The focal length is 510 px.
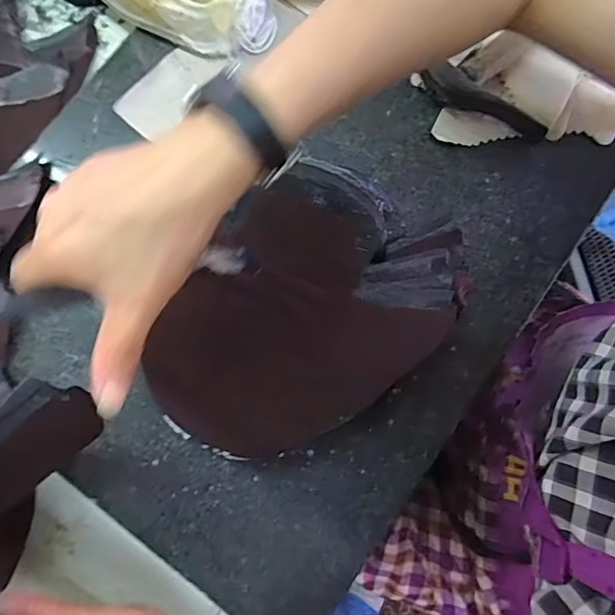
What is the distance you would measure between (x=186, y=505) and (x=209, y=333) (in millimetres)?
129

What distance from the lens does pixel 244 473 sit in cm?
36.5

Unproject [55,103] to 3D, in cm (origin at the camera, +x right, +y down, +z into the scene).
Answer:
(-22.0, -17.8, 44.6)

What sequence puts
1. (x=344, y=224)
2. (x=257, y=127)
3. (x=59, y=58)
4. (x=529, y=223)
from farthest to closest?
(x=59, y=58) > (x=529, y=223) > (x=344, y=224) > (x=257, y=127)

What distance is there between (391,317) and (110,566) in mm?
278

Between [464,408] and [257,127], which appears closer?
[257,127]

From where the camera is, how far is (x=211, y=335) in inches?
13.17

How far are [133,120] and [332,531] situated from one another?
1.148 feet

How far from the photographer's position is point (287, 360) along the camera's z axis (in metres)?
0.344

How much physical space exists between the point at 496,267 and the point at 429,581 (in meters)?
0.313

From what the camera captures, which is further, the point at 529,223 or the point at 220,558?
the point at 529,223

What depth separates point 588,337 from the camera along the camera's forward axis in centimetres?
37.5

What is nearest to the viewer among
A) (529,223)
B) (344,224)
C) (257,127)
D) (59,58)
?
(257,127)

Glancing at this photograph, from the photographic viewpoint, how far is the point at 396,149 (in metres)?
0.405

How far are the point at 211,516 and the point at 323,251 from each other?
20.3 centimetres

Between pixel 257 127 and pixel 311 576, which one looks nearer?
pixel 257 127

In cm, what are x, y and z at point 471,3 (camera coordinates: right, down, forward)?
(8.0, -14.9, 25.0)

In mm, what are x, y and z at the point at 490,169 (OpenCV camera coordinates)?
(143, -108, 400)

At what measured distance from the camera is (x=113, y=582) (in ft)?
1.236

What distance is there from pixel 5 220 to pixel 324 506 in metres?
0.319

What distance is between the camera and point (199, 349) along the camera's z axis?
33.3 centimetres

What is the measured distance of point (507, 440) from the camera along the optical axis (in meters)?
0.455

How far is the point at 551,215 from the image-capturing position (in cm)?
39.1
